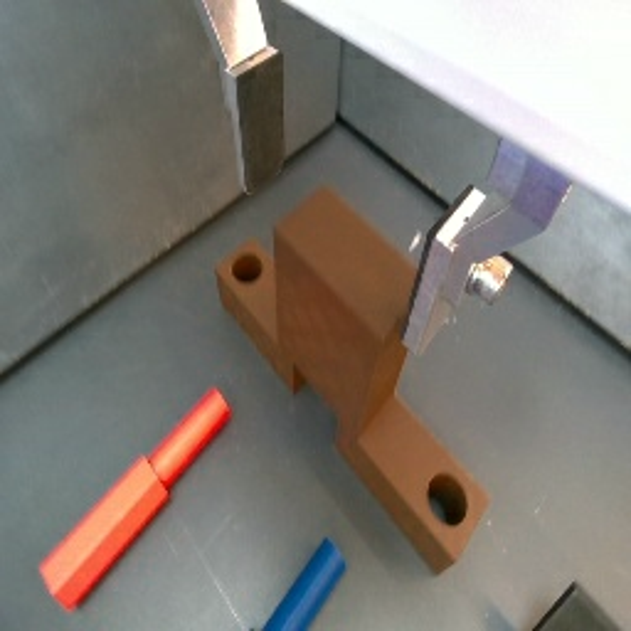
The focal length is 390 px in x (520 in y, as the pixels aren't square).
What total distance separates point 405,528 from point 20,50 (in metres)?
0.295

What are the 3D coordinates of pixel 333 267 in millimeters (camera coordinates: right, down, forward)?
(10, -15, 153)

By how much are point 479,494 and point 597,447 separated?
102mm

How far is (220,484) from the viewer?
0.696ft

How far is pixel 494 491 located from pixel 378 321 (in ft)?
0.428

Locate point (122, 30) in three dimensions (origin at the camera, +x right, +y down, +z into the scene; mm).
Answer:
(-122, -142, 251)

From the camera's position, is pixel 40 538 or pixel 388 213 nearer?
pixel 40 538

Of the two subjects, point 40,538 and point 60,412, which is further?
point 60,412

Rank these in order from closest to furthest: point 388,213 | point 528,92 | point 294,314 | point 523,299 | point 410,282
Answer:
point 528,92
point 410,282
point 294,314
point 523,299
point 388,213

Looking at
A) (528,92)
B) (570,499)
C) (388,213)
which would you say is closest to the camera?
(528,92)

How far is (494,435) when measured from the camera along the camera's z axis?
23.1cm

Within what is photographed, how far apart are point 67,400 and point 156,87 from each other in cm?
16.6

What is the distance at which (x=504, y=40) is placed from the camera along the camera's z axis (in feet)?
0.208

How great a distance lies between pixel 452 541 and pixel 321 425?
8.5 centimetres

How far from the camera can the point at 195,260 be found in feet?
0.929

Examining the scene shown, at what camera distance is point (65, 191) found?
240mm

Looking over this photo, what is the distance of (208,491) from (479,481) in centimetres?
15.2

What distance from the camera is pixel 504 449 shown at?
0.227 meters

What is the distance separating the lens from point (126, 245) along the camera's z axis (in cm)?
26.4

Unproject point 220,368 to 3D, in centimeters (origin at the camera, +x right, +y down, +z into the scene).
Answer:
(-5.5, 2.4, 24.4)

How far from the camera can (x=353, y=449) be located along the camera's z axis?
0.669ft

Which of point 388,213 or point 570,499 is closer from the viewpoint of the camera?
point 570,499

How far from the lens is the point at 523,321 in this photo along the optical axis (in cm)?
26.9
